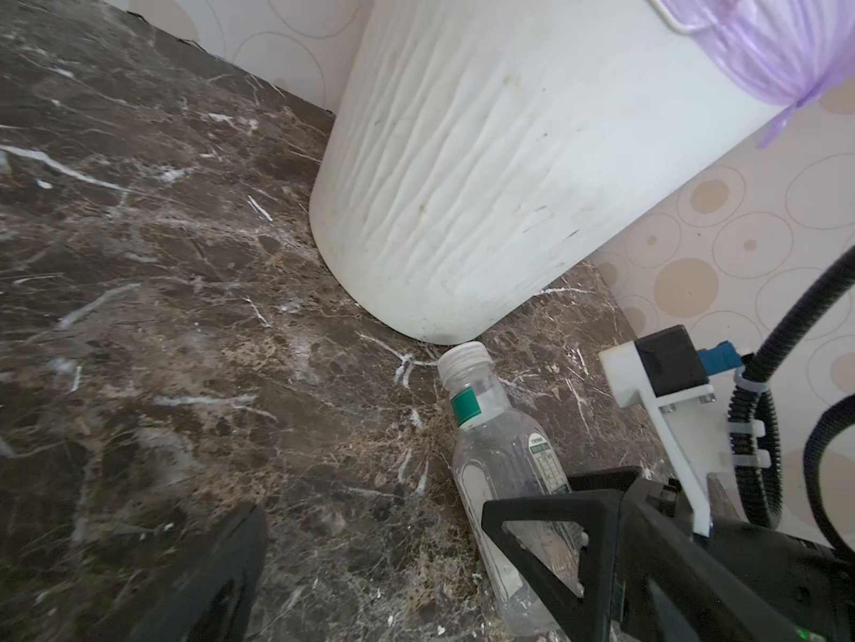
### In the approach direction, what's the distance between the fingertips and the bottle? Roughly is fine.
10 centimetres

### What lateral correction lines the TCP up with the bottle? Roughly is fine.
right 4 centimetres

